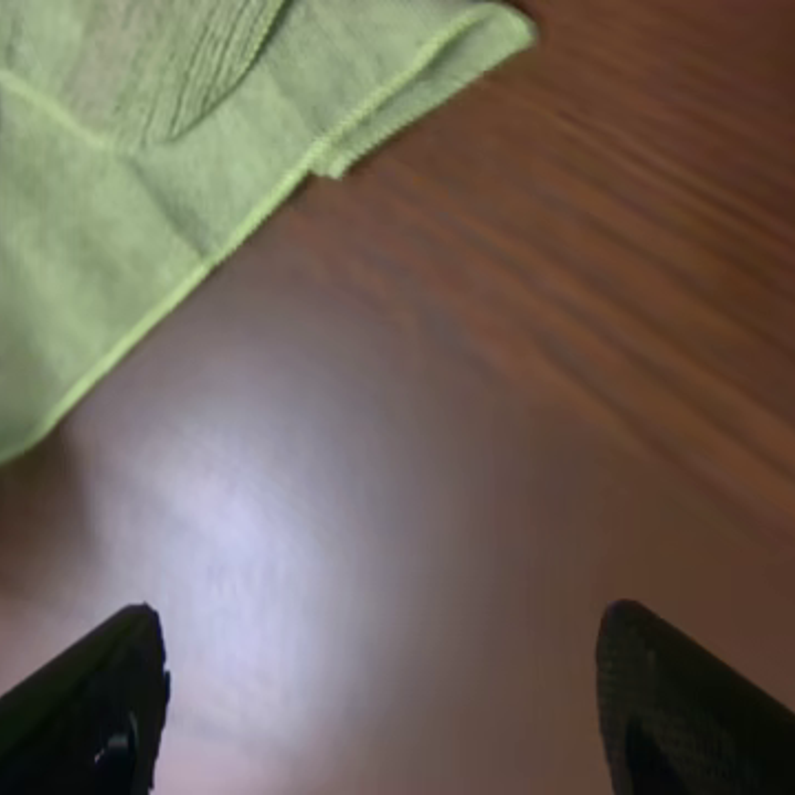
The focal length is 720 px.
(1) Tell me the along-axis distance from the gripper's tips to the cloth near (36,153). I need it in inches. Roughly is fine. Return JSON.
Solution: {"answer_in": 9}
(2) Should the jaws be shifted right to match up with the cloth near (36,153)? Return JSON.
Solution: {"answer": false}
